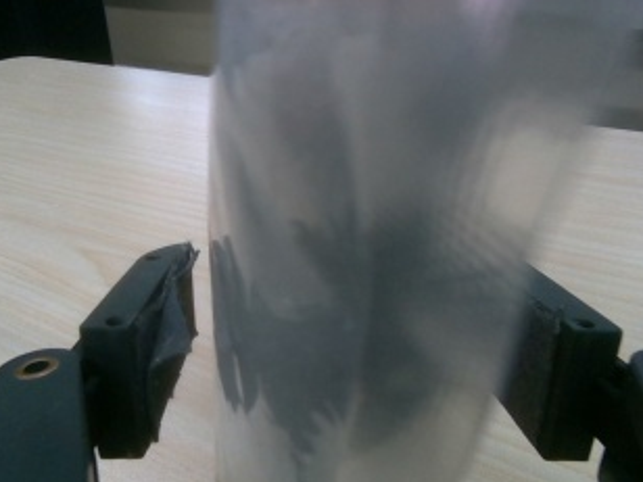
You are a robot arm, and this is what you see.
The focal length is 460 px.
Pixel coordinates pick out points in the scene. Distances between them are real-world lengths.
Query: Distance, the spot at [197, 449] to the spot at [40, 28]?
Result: 121.7 cm or so.
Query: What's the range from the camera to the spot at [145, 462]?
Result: Roughly 13.5 cm.
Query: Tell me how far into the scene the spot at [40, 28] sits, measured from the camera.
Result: Somewhere near 101.5 cm.
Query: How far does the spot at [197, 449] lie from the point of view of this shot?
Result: About 14.0 cm.
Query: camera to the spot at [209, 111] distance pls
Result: 43.3 cm from the camera.
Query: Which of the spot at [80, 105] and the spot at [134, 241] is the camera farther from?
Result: It would be the spot at [80, 105].
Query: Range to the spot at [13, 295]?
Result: Estimated at 19.2 cm.
